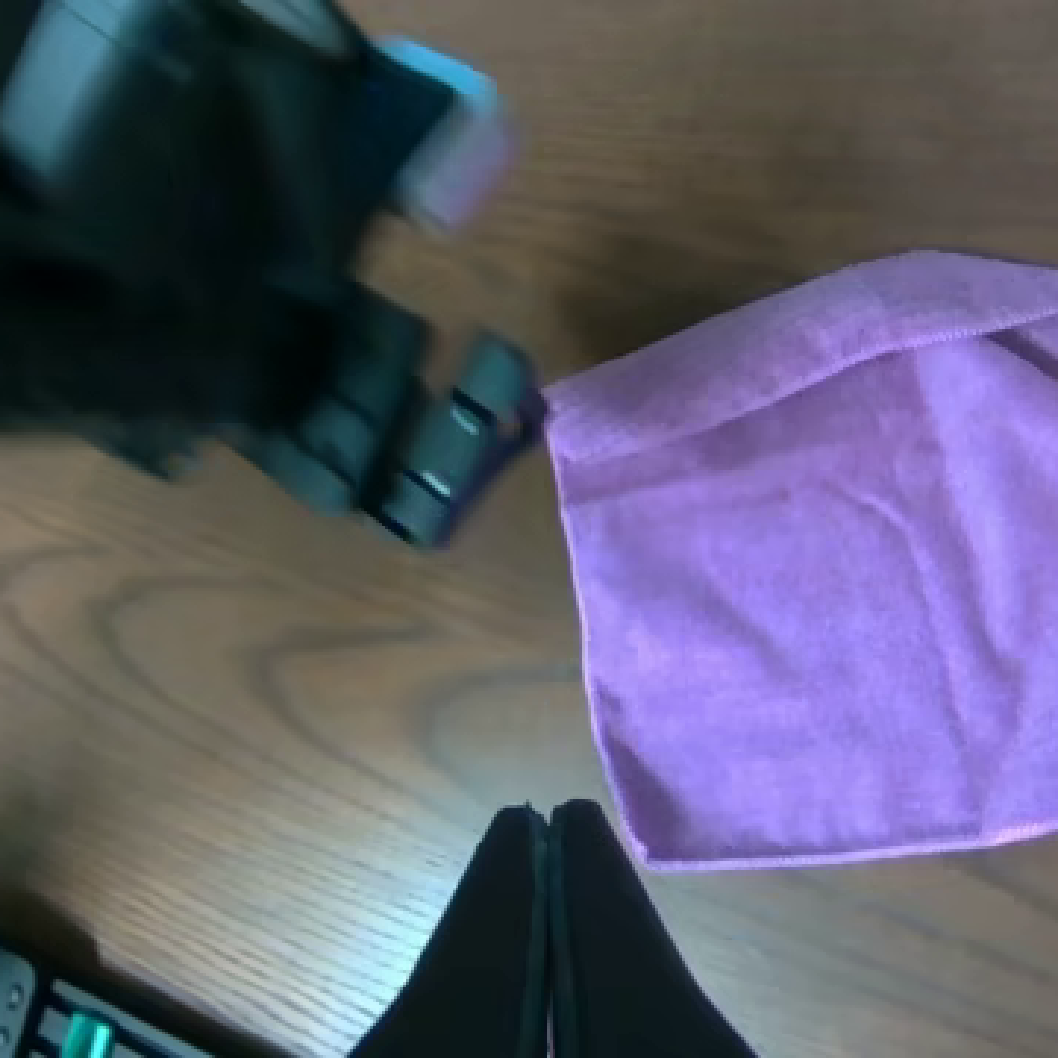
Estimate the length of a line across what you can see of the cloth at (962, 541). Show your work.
True size ≈ 23.8 cm
Opposite edges: (910, 257), (1017, 838)
Size in the image = √((1017 − 910)² + (838 − 257)²) = 591 px
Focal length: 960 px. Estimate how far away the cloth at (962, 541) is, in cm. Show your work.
Depth = focal length × true size ÷ size in the image = 960 × 23.8 ÷ 591 = 38.7 cm
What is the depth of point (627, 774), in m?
0.403
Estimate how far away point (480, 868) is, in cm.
7.9
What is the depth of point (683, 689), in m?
0.407
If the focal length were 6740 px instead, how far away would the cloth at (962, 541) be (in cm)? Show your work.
Depth = focal length × true size ÷ size in the image = 6740 × 23.8 ÷ 591 = 271.4 cm
